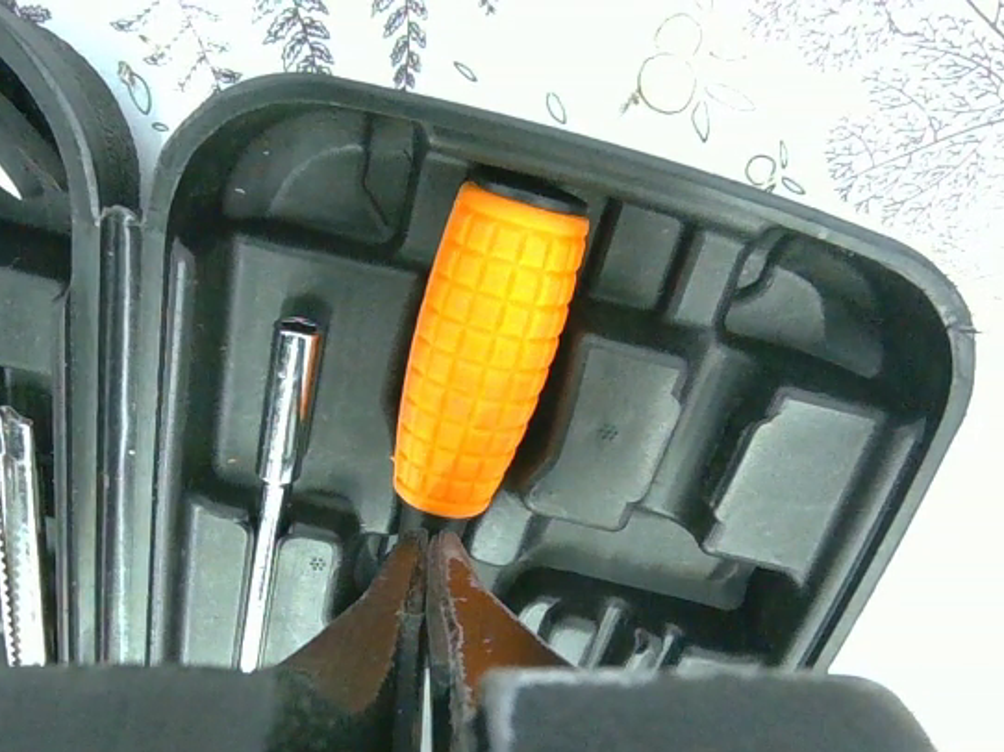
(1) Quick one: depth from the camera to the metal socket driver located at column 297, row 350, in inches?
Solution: 5.4 in
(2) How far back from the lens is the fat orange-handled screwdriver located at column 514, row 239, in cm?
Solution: 11.8 cm
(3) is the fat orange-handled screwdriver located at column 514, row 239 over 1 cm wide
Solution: Yes
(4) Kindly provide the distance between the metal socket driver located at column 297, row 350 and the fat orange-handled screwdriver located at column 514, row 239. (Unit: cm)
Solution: 4.6 cm
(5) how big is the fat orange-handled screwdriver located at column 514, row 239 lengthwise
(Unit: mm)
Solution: 63 mm
